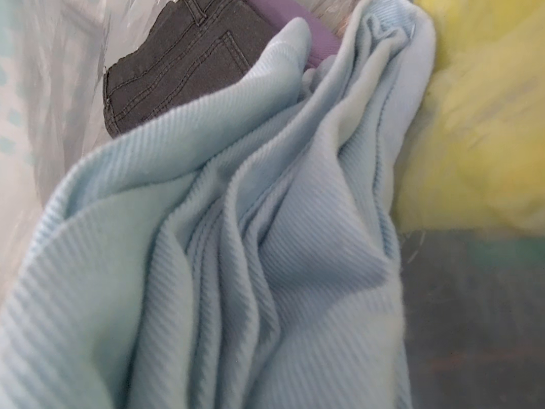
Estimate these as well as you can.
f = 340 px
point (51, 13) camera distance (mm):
699
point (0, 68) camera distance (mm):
596
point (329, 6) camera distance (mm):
349
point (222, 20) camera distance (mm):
399
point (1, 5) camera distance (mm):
610
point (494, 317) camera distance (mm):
207
